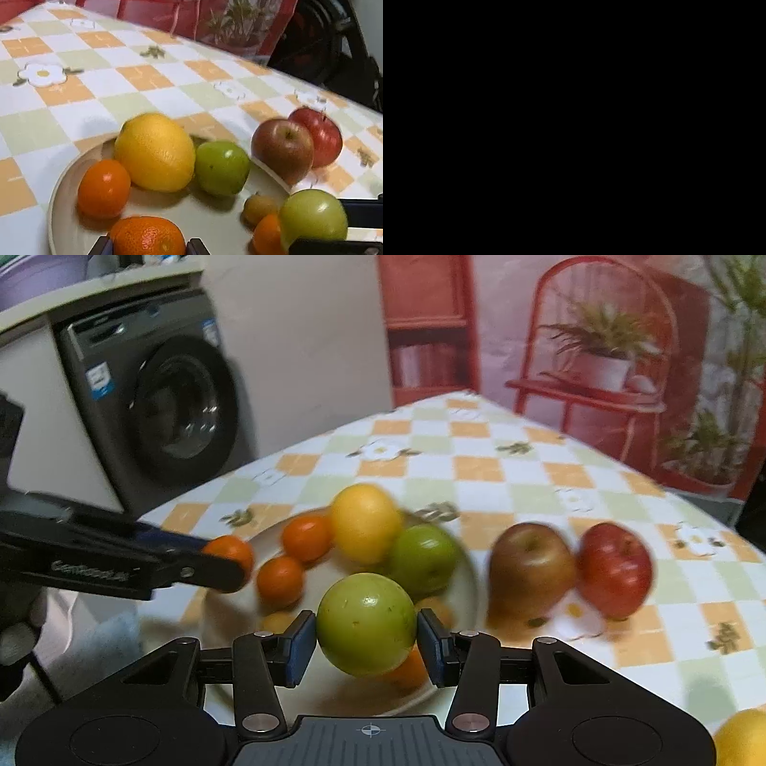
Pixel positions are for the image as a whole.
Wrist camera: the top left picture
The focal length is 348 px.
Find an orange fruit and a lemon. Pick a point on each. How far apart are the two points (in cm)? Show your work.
Orange fruit: at (103, 189), depth ≈ 22.6 cm
Lemon: at (155, 151), depth ≈ 24.2 cm
Gap in the image plane ≈ 4.3 cm
Depth gap = 24.2 − 22.6 = 1.6 cm
Distance = √(gap in the image plane² + depth gap²) = √(4.3² + 1.6²) = 4.6 cm
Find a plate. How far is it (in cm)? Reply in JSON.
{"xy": [62, 203], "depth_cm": 22.6}
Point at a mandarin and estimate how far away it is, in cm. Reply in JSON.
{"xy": [147, 251], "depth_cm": 14.4}
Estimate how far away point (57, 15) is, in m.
0.512
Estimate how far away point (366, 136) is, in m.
0.468
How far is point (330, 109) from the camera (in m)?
0.502
